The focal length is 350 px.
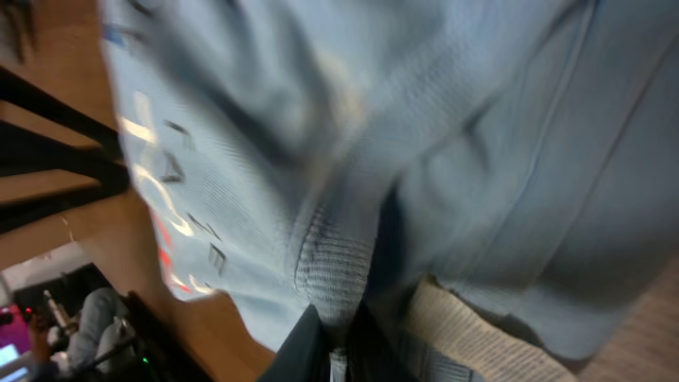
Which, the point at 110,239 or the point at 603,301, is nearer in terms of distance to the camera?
the point at 603,301

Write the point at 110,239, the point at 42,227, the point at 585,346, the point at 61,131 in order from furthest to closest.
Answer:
the point at 42,227 > the point at 110,239 > the point at 61,131 > the point at 585,346

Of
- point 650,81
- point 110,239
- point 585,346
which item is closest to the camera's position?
point 650,81

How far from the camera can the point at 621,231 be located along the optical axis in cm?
8.6

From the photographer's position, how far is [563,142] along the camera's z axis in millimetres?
85

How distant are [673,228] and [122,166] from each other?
0.234 meters

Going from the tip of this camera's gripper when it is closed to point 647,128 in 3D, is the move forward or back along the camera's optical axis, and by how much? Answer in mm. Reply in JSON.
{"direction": "back", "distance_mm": 17}

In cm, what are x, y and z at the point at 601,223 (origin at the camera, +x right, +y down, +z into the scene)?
(6.7, 0.9, 8.7)

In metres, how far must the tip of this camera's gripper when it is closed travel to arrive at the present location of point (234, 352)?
0.249

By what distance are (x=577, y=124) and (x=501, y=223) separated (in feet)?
0.101

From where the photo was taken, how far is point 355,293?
9.0cm

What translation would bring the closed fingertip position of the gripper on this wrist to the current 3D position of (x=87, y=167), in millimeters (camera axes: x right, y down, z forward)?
(-130, -47, 84)

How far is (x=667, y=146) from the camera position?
77mm

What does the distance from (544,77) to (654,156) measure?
30 millimetres

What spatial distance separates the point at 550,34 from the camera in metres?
0.079

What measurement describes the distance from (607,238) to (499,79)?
0.049m

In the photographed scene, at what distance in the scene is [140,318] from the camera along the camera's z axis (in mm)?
506

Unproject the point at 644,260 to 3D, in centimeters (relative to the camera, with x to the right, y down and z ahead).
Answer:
(7.7, 1.8, 8.5)

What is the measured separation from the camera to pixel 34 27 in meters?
0.423

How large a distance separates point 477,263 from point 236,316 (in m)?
0.225

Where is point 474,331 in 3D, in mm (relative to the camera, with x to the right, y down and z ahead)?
(42, 43, 104)

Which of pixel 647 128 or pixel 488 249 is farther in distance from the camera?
pixel 488 249

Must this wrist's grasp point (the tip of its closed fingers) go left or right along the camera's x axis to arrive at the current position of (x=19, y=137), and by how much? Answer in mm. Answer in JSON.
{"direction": "left", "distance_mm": 139}

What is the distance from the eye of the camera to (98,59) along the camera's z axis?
0.306m

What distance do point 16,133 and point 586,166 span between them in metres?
0.213

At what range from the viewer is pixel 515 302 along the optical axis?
10.1 cm

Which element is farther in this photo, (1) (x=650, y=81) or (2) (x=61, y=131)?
(2) (x=61, y=131)
